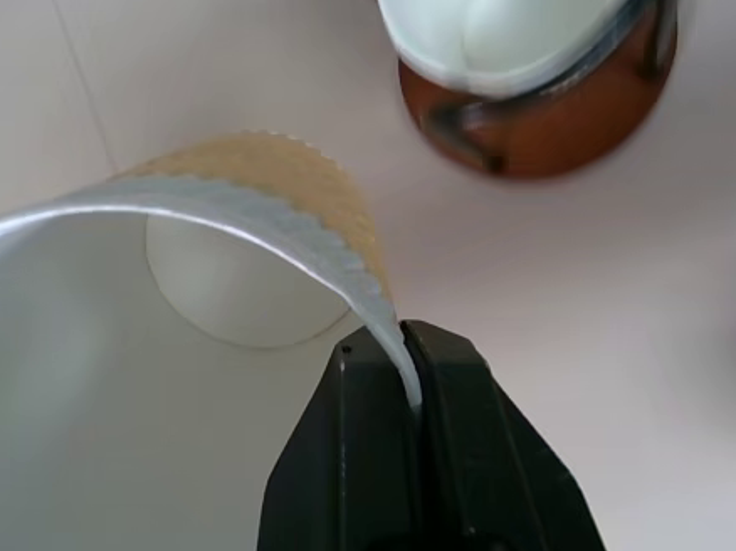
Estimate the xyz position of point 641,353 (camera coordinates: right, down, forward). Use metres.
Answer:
(0.109, 0.032, 0.272)

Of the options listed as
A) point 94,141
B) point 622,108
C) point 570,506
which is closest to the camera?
point 570,506

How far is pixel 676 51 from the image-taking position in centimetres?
25.5

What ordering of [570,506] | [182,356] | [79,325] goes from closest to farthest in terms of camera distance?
[570,506] → [79,325] → [182,356]

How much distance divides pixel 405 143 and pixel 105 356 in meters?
0.187

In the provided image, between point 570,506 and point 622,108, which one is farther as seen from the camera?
point 622,108

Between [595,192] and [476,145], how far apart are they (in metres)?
0.051

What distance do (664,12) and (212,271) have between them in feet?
0.610

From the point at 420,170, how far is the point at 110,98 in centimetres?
17.2

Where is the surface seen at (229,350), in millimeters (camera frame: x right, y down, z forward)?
(-37, 20, 175)

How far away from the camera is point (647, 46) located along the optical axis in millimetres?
248

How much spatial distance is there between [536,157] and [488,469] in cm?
21.9

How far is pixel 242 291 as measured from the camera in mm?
177

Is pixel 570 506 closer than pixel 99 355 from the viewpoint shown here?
Yes

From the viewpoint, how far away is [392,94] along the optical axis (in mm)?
291

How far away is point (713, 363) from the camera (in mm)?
264

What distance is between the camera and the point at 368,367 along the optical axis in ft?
0.245

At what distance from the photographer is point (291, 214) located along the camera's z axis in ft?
0.260

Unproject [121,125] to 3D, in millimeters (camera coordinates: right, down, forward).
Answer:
(-129, -79, 341)

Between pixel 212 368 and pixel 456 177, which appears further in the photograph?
pixel 456 177

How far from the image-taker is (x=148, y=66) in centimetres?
33.1

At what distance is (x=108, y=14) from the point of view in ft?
1.103

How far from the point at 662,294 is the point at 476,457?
0.753ft
